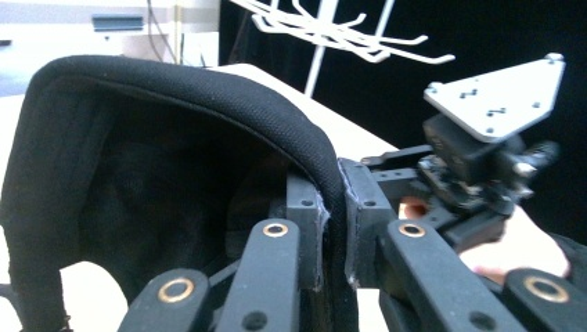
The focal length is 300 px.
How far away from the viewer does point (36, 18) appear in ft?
3.721

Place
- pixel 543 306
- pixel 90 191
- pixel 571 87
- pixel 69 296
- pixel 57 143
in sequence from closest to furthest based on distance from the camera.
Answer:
pixel 543 306, pixel 57 143, pixel 90 191, pixel 69 296, pixel 571 87

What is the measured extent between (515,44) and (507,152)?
762mm

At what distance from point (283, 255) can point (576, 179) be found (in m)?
0.953

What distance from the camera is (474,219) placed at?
176 mm

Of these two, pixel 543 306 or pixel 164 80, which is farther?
pixel 164 80

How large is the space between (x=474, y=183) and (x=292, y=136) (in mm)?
146

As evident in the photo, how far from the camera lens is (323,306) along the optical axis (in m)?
0.097

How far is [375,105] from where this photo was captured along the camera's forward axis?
40.54 inches

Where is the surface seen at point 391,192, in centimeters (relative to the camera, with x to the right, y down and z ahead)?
(7.0, 1.9, 21.5)

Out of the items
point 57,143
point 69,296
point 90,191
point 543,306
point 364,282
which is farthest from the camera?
point 69,296

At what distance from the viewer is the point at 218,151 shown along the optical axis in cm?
17.3

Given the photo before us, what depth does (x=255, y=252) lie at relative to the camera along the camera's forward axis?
6.4cm

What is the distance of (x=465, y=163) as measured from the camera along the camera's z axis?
0.171 m

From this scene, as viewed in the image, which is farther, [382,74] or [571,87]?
[382,74]

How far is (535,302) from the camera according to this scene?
50 millimetres

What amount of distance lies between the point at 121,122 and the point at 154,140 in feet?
0.071

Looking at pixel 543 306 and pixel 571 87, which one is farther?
pixel 571 87

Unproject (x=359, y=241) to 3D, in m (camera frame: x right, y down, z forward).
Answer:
(0.018, 0.020, 0.081)

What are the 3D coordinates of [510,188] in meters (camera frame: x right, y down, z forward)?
(0.130, 0.014, 0.179)

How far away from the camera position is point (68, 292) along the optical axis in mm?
235

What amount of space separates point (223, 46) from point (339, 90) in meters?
0.805

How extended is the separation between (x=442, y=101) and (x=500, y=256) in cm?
10.0
